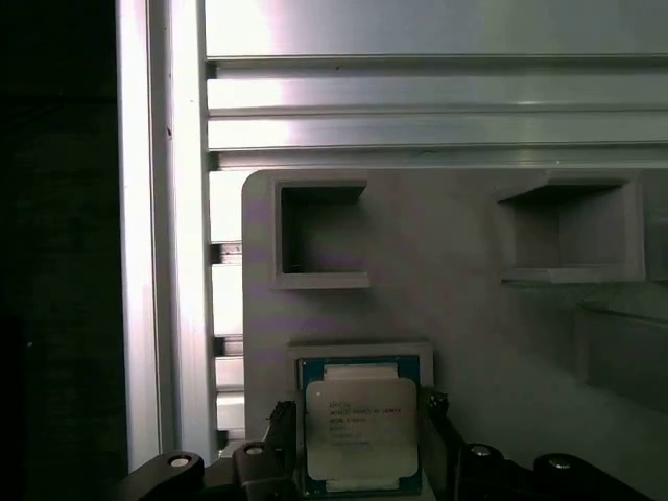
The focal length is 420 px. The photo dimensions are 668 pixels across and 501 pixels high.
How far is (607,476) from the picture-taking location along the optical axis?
97 millimetres

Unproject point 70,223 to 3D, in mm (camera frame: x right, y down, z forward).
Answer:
(-637, -78, 996)

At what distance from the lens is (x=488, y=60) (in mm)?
184

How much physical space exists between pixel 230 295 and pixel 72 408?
1.059 m

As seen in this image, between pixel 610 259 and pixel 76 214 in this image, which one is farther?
pixel 76 214

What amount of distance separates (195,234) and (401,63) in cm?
11.7

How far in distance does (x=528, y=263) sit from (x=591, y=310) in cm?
3.3

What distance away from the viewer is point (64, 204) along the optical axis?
0.996 m

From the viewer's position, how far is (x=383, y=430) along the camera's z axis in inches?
6.17

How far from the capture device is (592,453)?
177 millimetres

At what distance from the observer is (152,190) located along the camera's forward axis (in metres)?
0.176

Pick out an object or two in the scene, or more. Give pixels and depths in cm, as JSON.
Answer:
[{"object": "cpu", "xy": [359, 444], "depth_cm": 15.7}]

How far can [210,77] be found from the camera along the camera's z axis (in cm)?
18.1

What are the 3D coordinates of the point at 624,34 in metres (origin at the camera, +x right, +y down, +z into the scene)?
(0.133, -0.100, 0.186)

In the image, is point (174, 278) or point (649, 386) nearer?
point (649, 386)

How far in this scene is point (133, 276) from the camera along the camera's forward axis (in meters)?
0.175

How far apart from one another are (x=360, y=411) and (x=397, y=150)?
0.361 feet
